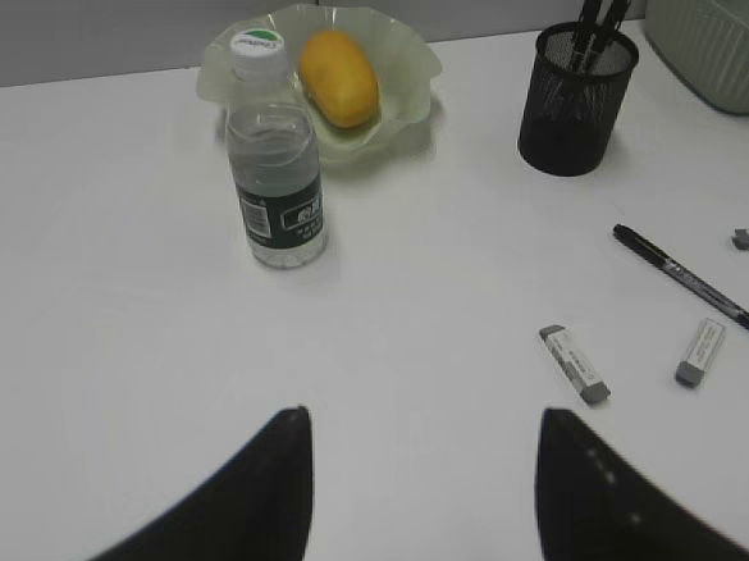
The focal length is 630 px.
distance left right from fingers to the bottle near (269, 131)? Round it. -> Left by 9cm
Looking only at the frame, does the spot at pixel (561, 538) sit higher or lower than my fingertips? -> Lower
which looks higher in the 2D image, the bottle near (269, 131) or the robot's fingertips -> The bottle near (269, 131)
